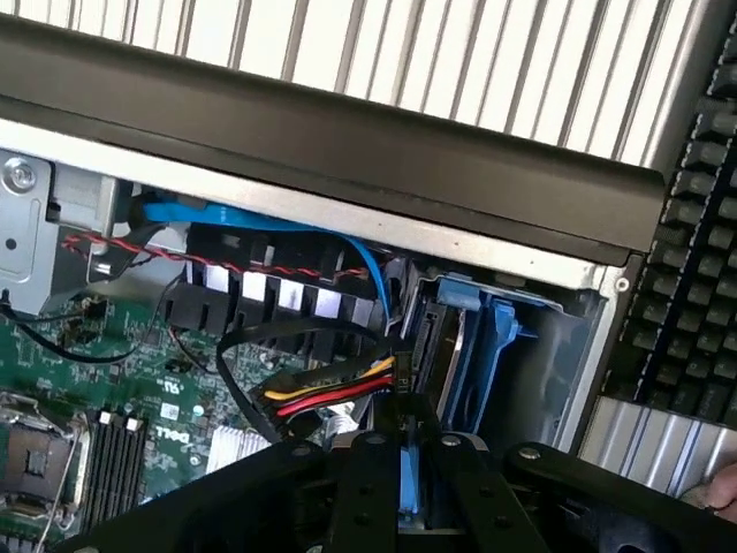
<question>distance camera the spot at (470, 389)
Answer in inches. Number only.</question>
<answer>9.0</answer>
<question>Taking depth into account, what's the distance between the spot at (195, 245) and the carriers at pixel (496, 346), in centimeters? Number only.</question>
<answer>16.1</answer>
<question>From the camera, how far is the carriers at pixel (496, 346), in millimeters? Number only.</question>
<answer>206</answer>
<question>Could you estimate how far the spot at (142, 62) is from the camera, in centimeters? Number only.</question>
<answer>16.2</answer>
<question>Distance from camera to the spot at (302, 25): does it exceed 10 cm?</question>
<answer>yes</answer>
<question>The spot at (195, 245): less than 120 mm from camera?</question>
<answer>no</answer>
